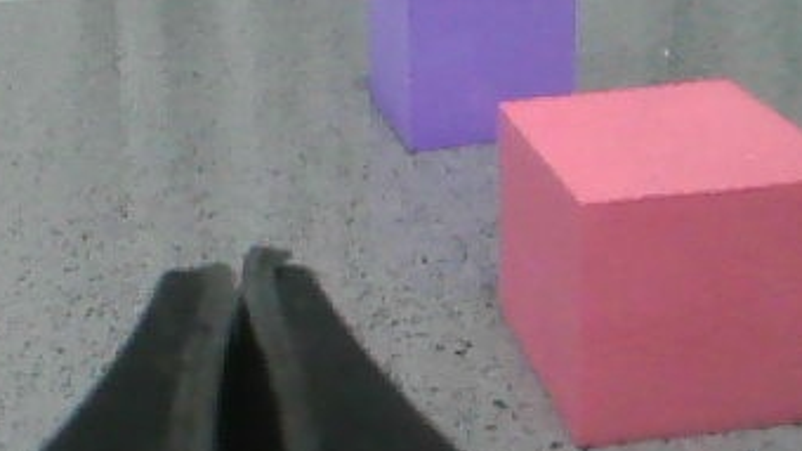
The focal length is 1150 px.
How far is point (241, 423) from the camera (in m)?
0.108
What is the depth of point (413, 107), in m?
0.405
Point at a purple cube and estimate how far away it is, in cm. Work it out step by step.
Location: (470, 20)
Endpoints: (368, 45), (573, 41)
Span in pixels = sqrt((573 - 368)**2 + (45 - 41)**2) = 205 px
Real span ~ 7.7 cm
Distance = focal length * real span / span in pixels = 1150 * 7.7 / 205 = 43.2 cm
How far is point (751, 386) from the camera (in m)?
0.253
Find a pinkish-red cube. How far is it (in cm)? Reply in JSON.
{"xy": [680, 227], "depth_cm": 24.0}
